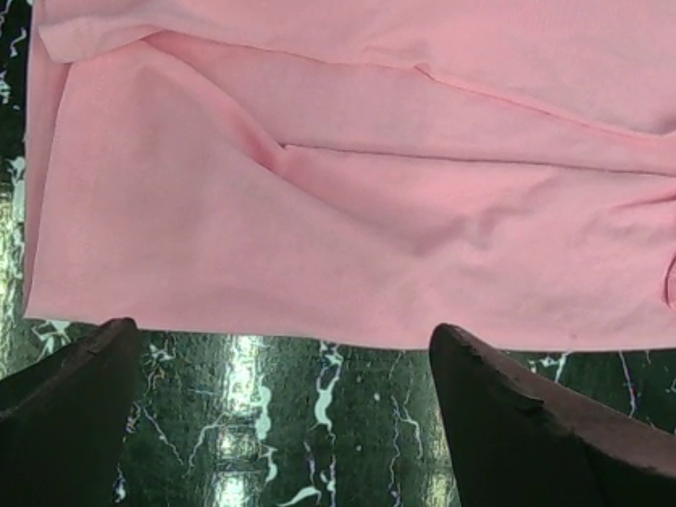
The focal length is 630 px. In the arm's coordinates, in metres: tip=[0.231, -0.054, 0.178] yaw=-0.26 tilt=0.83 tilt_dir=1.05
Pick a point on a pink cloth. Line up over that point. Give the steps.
Pink cloth: pixel (339, 115)
Spot straight below the gripper: (197, 275)
Gap right in the image: about 0.073 m
Gap up in the image: about 0.081 m
Image right, in the arm's axes = (cos(yaw), sin(yaw)) = (cos(-0.26), sin(-0.26)) = (0.966, -0.257)
Image up, in the arm's axes = (-sin(yaw), cos(yaw)) = (0.257, 0.966)
Move = gap right * image right + gap up * image up = 0.073 * (0.966, -0.257) + 0.081 * (0.257, 0.966) = (0.091, 0.059) m
New position = tip + move = (0.231, -0.054) + (0.091, 0.059) = (0.322, 0.005) m
Distance to move = sqrt(0.091^2 + 0.059^2) = 0.108 m
Lined up before the move (within 0.02 m)? 0.108 >= 0.02, so no
